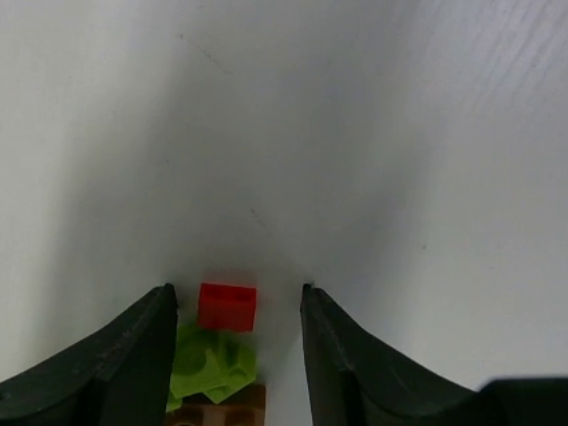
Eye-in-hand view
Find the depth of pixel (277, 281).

5.8 in

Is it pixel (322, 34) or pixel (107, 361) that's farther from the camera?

pixel (322, 34)

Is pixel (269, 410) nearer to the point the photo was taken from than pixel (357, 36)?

no

